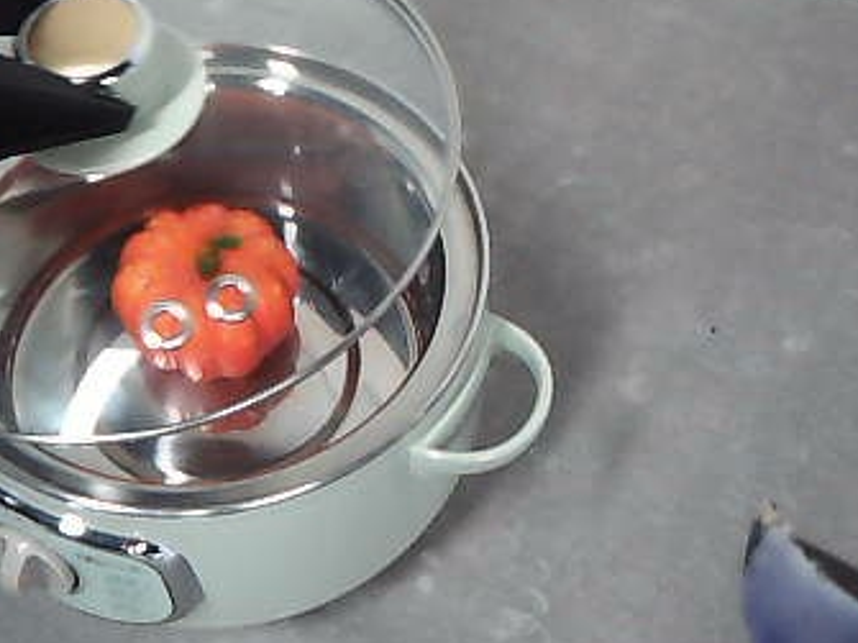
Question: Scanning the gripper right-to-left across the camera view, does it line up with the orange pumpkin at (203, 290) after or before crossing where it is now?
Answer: after

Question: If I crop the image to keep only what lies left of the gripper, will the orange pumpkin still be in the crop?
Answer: yes

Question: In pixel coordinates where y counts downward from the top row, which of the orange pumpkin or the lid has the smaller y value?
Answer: the lid

